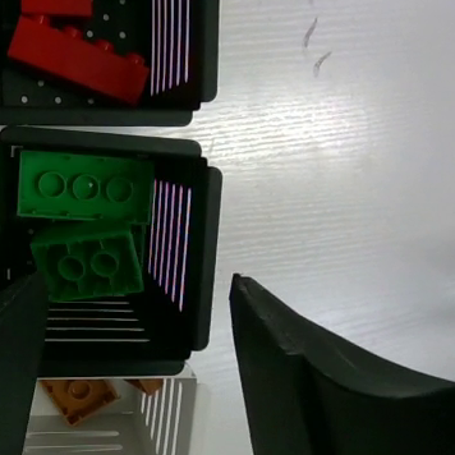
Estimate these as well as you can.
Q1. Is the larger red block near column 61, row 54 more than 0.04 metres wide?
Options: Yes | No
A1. No

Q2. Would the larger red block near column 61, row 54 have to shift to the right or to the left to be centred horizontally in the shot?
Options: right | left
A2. right

